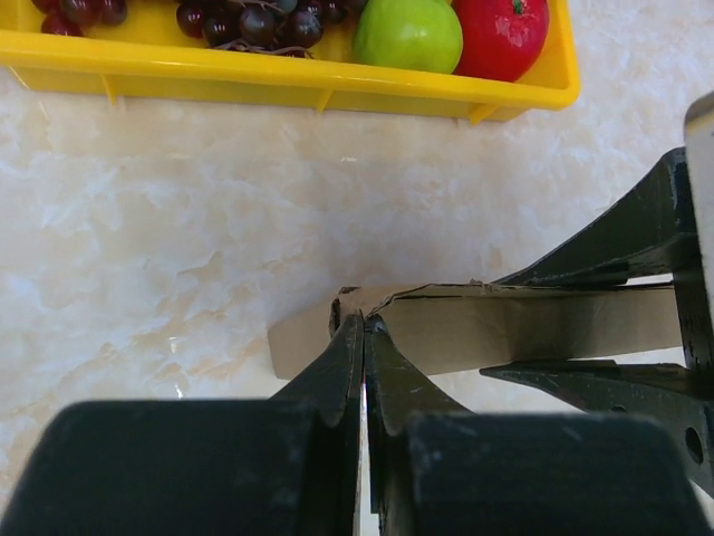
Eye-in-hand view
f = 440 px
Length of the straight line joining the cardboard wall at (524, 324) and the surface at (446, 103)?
19.3 cm
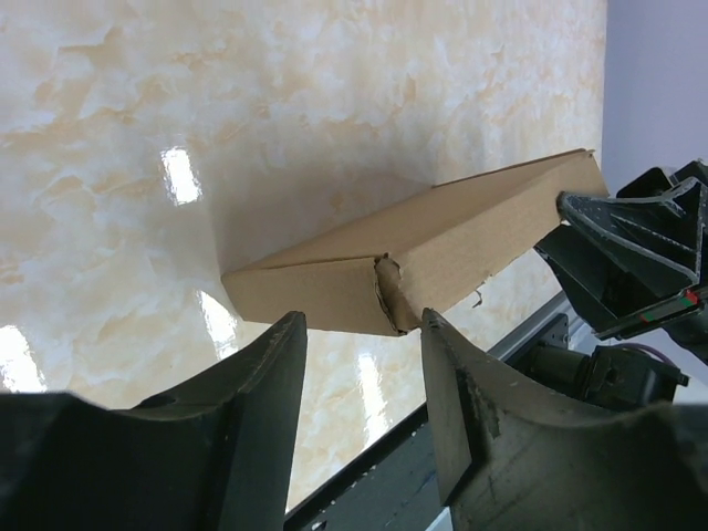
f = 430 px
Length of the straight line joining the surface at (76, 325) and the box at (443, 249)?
17.2 cm
